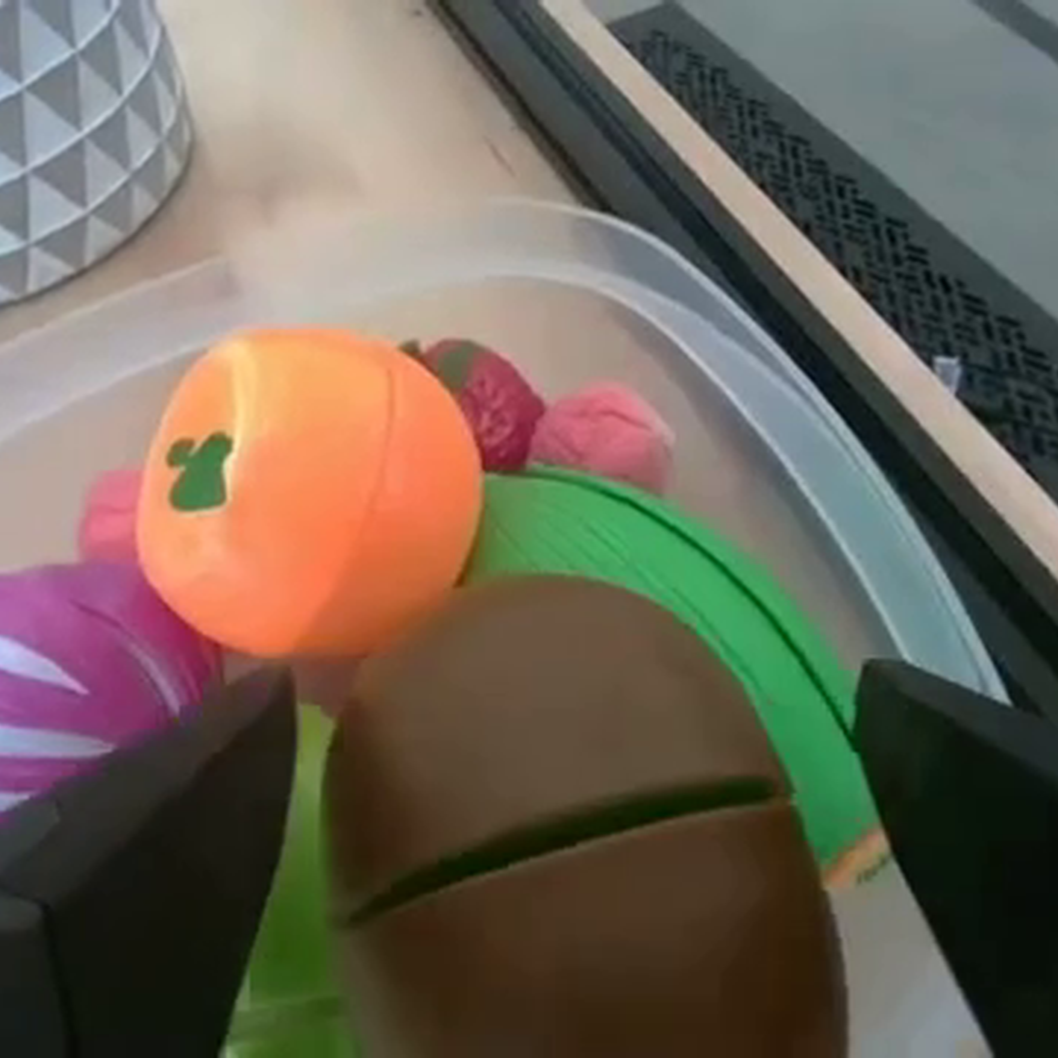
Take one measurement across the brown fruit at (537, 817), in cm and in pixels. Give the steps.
Real size ≈ 4.8 cm
Edge pixels: (327, 817), (797, 817)
Apparent size = 797 - 327 = 470 px
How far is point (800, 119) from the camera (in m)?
0.69
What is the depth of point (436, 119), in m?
0.29
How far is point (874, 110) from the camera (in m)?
1.62
